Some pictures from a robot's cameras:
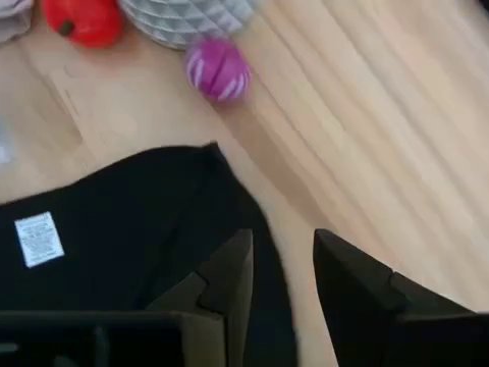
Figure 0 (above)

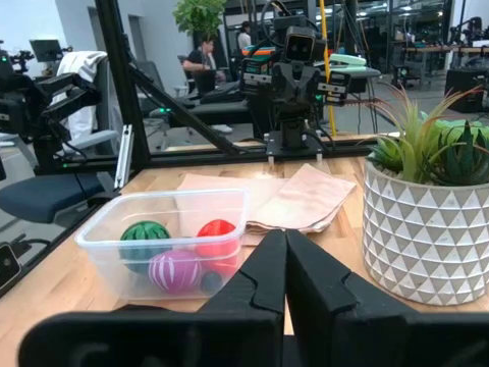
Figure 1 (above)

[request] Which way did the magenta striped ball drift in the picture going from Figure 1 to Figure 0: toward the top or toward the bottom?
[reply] toward the top
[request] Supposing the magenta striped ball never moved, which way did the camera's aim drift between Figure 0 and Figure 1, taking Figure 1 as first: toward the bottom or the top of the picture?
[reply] the bottom
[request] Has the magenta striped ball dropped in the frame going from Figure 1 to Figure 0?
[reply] no
